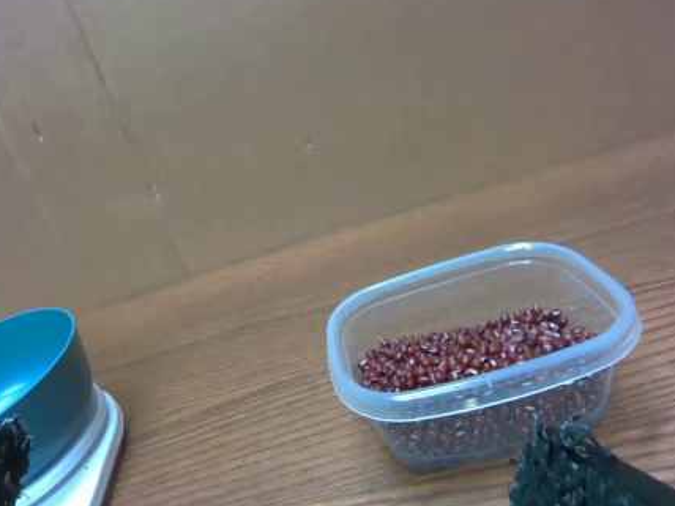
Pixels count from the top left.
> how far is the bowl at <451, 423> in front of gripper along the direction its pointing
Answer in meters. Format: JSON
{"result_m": 0.131}
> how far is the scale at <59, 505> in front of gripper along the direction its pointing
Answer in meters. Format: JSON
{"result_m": 0.167}
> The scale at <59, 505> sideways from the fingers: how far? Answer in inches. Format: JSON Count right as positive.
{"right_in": -5.8}
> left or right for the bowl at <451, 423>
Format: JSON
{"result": "right"}
